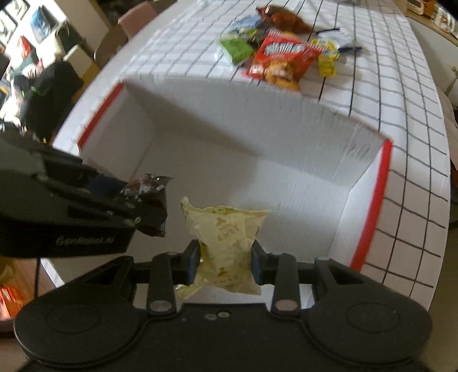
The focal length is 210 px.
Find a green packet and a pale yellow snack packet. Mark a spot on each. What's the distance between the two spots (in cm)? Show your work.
Green packet: pixel (236, 48), depth: about 30.6 cm
Pale yellow snack packet: pixel (226, 231), depth: about 12.9 cm
Offset in the image plane: about 27.6 cm
Depth offset = 30.6 - 12.9 = 17.7 cm
Total distance = sqrt(offset in the image plane^2 + depth offset^2) = sqrt(27.6^2 + 17.7^2) = 32.8 cm
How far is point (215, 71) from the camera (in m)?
0.325
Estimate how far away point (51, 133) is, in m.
1.265
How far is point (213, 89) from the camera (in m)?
0.173
